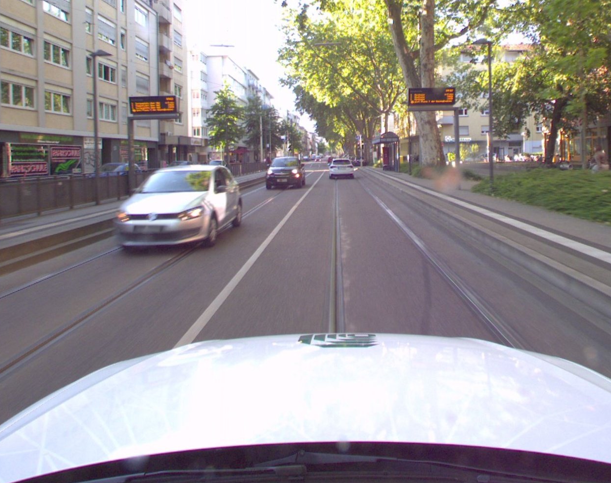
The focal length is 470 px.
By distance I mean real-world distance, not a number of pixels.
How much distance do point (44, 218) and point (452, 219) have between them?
9.28 metres

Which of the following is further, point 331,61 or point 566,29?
point 331,61

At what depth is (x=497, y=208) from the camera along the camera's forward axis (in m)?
10.1

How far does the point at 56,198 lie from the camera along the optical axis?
1275 cm

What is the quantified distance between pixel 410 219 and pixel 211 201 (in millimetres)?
4721

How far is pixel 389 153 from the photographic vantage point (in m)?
39.8

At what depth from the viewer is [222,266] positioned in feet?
22.8

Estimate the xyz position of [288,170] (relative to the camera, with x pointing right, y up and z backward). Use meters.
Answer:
(-0.78, 3.55, -23.55)

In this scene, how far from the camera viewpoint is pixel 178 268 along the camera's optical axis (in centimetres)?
706

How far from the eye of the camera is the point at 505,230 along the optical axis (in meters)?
7.17

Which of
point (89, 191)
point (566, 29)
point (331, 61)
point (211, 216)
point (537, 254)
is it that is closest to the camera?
point (537, 254)

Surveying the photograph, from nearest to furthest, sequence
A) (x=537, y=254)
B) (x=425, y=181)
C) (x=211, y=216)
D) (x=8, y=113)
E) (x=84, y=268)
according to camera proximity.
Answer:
(x=537, y=254), (x=84, y=268), (x=211, y=216), (x=425, y=181), (x=8, y=113)

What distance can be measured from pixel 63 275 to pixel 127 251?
1.59 meters

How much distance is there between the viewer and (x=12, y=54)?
23.5 m

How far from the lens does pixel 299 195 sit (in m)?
19.4

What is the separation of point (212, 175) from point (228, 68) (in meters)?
65.0

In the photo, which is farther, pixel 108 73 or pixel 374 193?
pixel 108 73

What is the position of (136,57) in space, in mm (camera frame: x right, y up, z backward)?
(-13852, 14921, -37634)

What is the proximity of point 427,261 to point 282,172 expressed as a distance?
56.6 ft

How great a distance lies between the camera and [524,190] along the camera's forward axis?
37.6 ft

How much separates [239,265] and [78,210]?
26.0ft

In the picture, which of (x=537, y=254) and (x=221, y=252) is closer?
(x=537, y=254)

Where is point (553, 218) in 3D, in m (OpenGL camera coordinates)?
(4.45, 0.40, -8.31)
